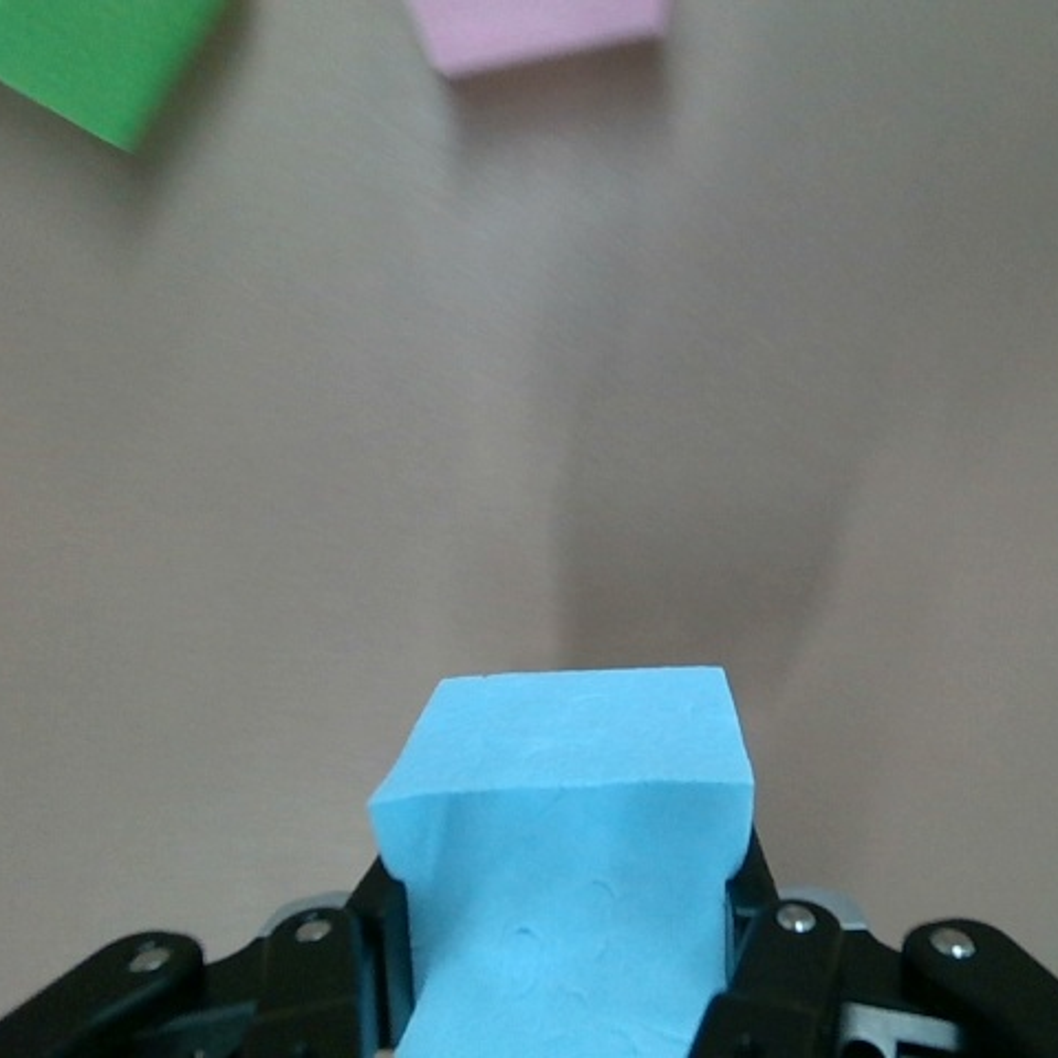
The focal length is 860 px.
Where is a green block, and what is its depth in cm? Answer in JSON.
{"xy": [95, 60], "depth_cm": 19.4}
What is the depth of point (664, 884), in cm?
12.5
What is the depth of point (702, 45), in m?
0.222
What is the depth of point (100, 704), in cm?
23.9
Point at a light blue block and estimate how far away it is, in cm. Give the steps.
Position in the image: (563, 814)
Edge pixels: (384, 862), (739, 862)
Span in the image = 739 - 384 = 355 px
Actual span ≈ 5.3 cm
Distance from the camera = focal length · actual span / span in the image = 860 · 5.3 / 355 = 12.8 cm
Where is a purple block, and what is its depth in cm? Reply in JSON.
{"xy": [468, 34], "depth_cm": 19.0}
